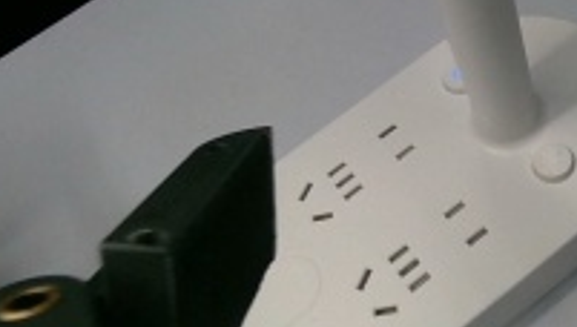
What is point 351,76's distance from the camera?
1.000 ft

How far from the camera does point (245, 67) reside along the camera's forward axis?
0.340 meters

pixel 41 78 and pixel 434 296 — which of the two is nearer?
pixel 434 296

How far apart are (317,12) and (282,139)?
7.9 cm

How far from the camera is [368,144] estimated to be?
242 millimetres

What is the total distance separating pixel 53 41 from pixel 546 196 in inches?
13.20

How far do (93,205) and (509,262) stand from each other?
0.217 meters

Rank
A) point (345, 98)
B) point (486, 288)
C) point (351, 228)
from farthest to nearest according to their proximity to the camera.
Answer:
point (345, 98)
point (351, 228)
point (486, 288)

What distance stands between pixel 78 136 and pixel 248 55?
10.3 cm

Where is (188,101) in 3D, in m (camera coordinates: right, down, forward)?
(-0.051, -0.033, 0.345)

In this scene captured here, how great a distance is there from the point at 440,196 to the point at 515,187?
0.087 ft

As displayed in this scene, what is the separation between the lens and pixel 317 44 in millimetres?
325

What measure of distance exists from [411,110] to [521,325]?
0.294ft

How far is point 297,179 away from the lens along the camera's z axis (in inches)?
9.81

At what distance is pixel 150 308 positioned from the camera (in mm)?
72

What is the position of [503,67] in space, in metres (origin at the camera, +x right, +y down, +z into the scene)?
(0.065, -0.029, 0.180)

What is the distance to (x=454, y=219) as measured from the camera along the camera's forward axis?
0.690 ft

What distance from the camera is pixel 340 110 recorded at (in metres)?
0.297

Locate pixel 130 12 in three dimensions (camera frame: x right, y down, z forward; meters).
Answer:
(-0.095, -0.094, 0.408)

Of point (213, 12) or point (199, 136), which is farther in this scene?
point (213, 12)

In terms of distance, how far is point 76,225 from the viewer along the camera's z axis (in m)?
0.334

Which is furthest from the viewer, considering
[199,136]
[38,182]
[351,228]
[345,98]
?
[38,182]

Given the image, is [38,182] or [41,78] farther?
[41,78]
